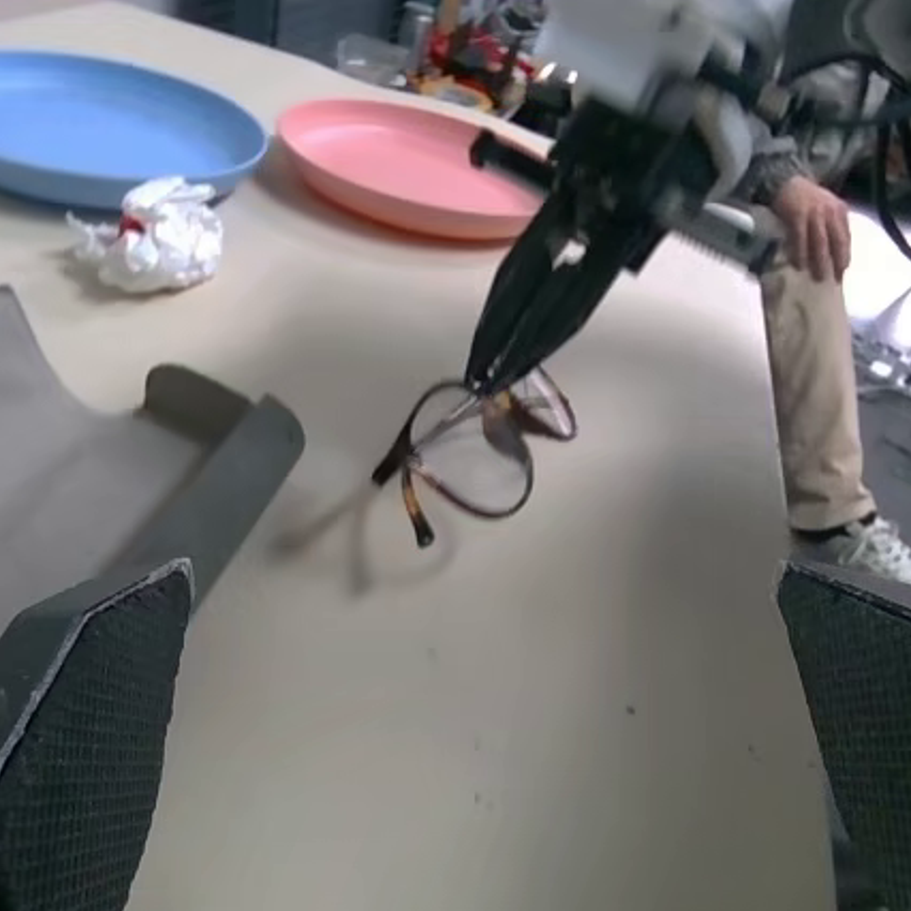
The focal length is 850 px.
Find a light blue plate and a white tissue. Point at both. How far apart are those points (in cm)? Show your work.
Light blue plate: pixel (152, 127), depth ~ 52.1 cm
White tissue: pixel (161, 244), depth ~ 36.4 cm
Offset in the image plane ~ 13.4 cm
Depth offset = 52.1 - 36.4 = 15.7 cm
Distance = sqrt(offset in the image plane**2 + depth offset**2) = sqrt(13.4**2 + 15.7**2) = 20.6 cm
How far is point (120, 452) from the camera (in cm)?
28.8
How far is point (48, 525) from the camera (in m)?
0.255
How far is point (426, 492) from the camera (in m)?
0.308
